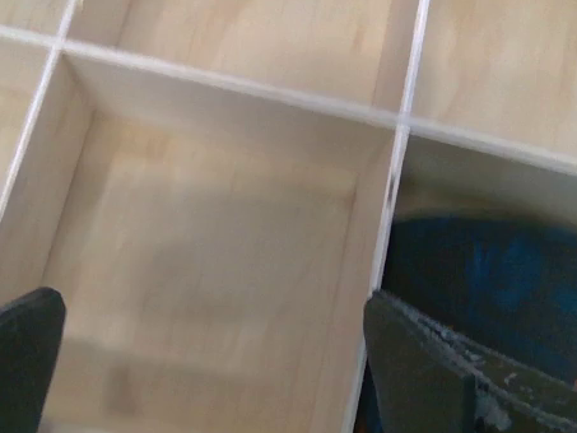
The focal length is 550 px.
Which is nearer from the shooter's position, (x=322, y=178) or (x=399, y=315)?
(x=399, y=315)

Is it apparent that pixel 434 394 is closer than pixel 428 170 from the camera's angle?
Yes

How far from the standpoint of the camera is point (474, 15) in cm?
24.2

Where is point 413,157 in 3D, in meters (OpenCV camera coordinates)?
(0.041, -0.020, 0.190)

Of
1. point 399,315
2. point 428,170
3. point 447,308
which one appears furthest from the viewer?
point 428,170

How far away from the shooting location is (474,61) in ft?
0.775

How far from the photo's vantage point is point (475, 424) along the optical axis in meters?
0.083

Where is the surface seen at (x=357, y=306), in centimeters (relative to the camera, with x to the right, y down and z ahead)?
(2.0, 2.7, 16.6)

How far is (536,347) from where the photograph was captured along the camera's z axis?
0.131m

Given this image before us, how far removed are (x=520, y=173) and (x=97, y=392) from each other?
6.24 inches

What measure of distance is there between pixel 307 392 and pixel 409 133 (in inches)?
3.70

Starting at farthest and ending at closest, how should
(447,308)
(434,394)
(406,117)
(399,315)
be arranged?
(406,117)
(447,308)
(399,315)
(434,394)

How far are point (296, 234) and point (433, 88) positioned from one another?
0.084 metres

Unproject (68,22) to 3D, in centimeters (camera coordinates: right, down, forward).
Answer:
(-7.0, -6.1, 16.9)

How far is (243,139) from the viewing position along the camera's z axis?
0.671 ft

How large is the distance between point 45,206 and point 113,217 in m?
0.027

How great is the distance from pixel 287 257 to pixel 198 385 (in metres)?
0.056

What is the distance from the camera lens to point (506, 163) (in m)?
0.181

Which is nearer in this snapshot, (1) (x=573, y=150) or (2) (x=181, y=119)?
(2) (x=181, y=119)

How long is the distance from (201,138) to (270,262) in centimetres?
5.4

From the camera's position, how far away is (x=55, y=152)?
179 millimetres

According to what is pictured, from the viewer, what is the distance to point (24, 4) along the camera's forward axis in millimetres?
219

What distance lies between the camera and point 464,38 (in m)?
0.239
